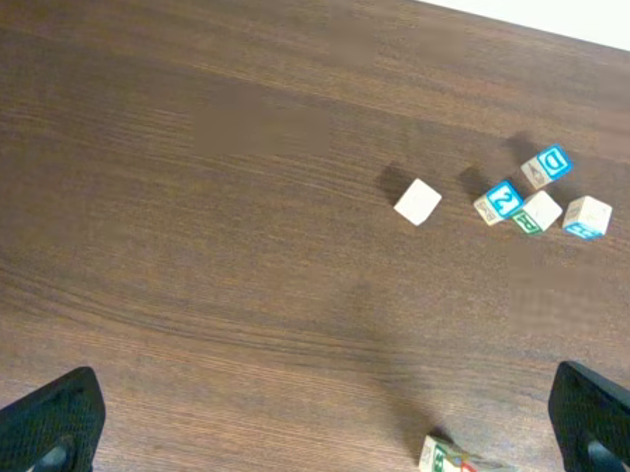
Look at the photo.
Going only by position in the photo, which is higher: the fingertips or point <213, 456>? the fingertips
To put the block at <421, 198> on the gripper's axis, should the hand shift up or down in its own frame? down
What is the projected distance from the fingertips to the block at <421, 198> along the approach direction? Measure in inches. 13.4 in
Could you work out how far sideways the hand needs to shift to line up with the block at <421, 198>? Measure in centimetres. 8.8 cm to the right
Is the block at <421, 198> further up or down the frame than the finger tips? up
